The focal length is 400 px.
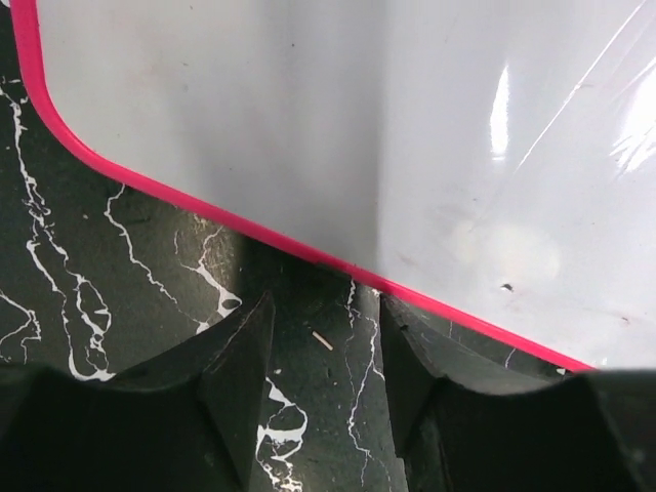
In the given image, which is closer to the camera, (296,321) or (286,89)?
(286,89)

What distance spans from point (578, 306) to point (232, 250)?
131 millimetres

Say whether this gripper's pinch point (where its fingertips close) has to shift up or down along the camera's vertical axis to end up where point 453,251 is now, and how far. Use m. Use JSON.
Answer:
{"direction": "up", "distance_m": 0.019}

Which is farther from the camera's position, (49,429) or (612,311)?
(612,311)

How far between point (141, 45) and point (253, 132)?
0.118 ft

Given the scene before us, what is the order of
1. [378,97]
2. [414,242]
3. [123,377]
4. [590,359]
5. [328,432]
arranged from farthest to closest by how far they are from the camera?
[328,432]
[590,359]
[414,242]
[378,97]
[123,377]

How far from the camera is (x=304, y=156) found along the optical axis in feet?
0.39

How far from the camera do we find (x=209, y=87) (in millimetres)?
109

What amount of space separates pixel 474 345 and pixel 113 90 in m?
0.17

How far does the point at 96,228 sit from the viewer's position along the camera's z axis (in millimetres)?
156

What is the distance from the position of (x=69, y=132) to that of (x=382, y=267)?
109 millimetres

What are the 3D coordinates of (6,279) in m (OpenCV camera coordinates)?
(-0.129, 0.012, 0.157)

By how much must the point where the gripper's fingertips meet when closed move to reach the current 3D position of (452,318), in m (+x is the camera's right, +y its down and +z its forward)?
(0.048, 0.006, 0.001)

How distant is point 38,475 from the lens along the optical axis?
0.03 m

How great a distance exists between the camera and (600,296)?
13.7 centimetres

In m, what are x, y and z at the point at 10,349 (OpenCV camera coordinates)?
(-0.132, 0.041, 0.164)

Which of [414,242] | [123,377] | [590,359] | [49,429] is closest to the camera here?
[49,429]

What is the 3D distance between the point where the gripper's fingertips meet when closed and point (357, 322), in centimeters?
3.2

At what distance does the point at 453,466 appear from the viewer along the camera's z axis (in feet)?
0.22

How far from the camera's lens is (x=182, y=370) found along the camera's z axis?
77 millimetres

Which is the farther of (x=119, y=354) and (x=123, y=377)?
(x=119, y=354)

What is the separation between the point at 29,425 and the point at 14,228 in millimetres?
157

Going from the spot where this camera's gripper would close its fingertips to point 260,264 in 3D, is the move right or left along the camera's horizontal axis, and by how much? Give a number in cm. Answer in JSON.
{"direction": "left", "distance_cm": 2.6}

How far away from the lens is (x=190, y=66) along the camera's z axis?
10.7 centimetres

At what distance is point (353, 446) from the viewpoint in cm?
19.0

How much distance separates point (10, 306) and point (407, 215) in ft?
0.53

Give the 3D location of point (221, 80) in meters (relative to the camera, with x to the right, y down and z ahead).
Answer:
(-0.029, -0.046, 0.108)
